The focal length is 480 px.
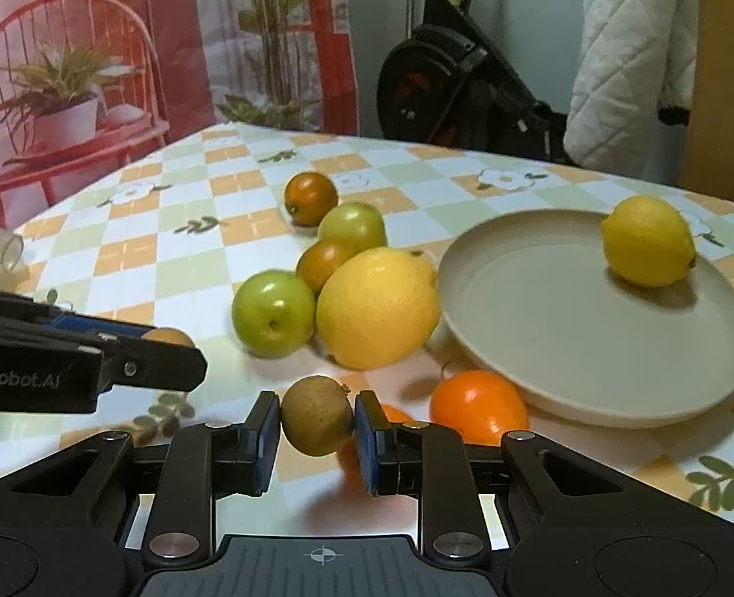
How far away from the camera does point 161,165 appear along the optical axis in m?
0.54

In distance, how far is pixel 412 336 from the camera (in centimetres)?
21.7

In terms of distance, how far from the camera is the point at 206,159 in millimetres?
542

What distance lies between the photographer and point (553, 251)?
1.036 ft

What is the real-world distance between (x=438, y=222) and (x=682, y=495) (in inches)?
10.50

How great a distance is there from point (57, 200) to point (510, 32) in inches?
52.67

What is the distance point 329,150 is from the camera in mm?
539

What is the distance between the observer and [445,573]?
0.177 feet

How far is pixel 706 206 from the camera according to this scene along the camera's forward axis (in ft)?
1.29

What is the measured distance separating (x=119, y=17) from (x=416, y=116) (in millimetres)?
880

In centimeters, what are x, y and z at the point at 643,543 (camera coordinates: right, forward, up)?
(3.9, 5.3, -3.4)

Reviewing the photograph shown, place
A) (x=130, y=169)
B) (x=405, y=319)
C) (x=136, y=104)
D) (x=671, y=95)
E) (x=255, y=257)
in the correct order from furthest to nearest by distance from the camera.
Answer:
(x=136, y=104) > (x=671, y=95) > (x=130, y=169) > (x=255, y=257) > (x=405, y=319)

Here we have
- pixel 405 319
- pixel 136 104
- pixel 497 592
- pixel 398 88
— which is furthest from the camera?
pixel 398 88

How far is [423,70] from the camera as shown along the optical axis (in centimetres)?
125.2

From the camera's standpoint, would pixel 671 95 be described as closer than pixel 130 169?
No

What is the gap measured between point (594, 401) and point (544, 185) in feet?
0.91

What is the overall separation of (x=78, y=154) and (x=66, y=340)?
95.4cm

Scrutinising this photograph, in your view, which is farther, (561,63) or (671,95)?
(561,63)

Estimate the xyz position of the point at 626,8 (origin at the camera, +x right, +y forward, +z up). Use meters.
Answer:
(0.433, 0.593, 0.458)

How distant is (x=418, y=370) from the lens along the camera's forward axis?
0.24 metres

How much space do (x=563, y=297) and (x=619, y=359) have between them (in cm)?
5.9

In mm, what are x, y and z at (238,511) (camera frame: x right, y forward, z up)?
(-51, 177, -87)

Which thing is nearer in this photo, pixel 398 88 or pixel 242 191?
pixel 242 191
